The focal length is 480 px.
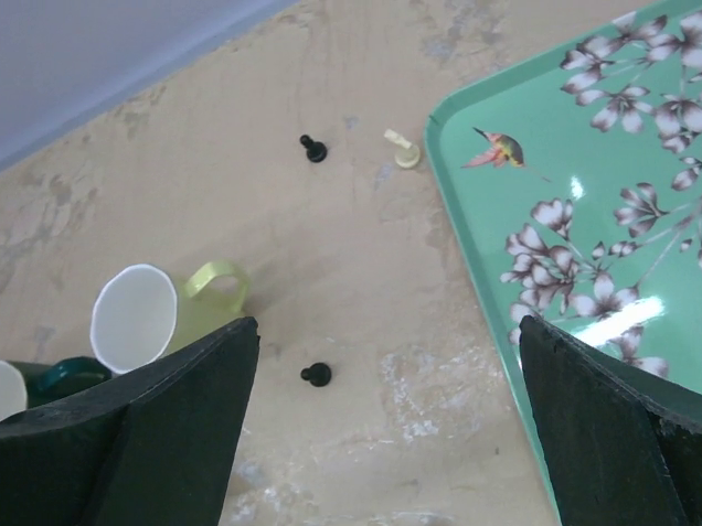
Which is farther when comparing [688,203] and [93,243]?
[93,243]

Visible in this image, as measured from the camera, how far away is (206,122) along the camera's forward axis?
1.801 ft

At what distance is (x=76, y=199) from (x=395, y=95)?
1.316 feet

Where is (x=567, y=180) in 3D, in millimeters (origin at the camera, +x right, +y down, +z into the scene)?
(178, -68, 380)

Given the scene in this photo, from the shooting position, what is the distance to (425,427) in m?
0.379

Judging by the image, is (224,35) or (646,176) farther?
(224,35)

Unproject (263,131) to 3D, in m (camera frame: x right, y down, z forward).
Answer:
(-0.092, -0.138, 0.516)

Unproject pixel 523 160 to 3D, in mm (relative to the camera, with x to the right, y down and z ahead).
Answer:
(147, -87, 398)

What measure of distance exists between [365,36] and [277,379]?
0.355 m

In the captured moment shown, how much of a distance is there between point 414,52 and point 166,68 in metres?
0.313

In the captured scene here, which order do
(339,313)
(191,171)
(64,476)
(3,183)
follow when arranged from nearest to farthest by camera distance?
(64,476)
(339,313)
(191,171)
(3,183)

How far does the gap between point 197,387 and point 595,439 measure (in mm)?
84

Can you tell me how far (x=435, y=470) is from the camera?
36.8cm

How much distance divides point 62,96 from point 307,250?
1.341 ft

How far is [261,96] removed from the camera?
1.738ft

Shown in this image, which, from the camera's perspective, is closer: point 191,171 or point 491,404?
point 491,404

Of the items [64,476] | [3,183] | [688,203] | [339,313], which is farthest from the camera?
[3,183]

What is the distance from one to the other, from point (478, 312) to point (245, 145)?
30.3cm

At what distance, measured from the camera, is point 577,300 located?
35.5 cm

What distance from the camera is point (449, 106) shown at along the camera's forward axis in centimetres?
42.8

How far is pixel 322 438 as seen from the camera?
0.408 m

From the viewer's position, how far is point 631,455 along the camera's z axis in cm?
7.8

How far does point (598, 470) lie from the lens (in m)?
0.090
